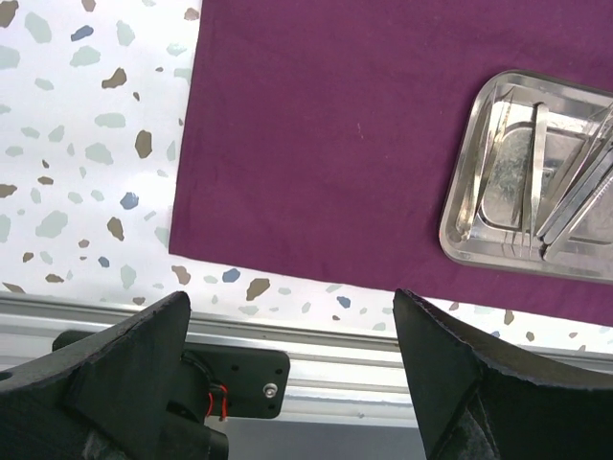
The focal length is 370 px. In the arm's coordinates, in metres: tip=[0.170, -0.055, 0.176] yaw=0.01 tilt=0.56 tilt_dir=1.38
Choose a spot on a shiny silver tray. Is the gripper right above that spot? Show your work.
Shiny silver tray: at (492, 241)
Where the gripper would land: (274, 204)
Gap right in the image ≈ 0.197 m
Gap up in the image ≈ -0.038 m
Image right, in the arm's axes = (cos(yaw), sin(yaw)) = (cos(0.01), sin(0.01)) = (1.000, 0.010)
Image up, in the arm's axes = (-sin(yaw), cos(yaw)) = (-0.010, 1.000)
Move = gap right × image right + gap up × image up = 0.197 × (1.000, 0.010) + (-0.038) × (-0.010, 1.000) = (0.197, -0.036) m
Target = tip + move = (0.170, -0.055) + (0.197, -0.036) = (0.367, -0.091) m
Length of the move = √(0.197² + (-0.036)²) = 0.200 m
Lined up (within 0.02 m)? 0.200 ≥ 0.02, so no
